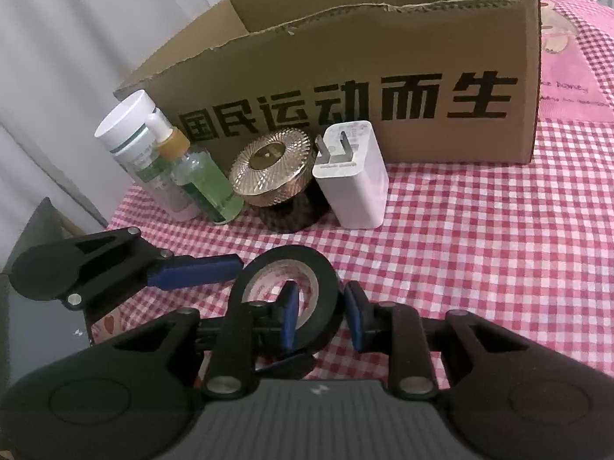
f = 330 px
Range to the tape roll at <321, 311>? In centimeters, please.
14.0cm

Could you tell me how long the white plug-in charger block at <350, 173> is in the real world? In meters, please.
0.063m

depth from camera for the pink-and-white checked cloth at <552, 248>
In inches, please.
5.4in

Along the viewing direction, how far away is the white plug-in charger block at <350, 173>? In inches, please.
6.2in

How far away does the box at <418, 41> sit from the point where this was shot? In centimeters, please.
13.2cm

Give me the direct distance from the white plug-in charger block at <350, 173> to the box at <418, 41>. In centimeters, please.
7.3cm

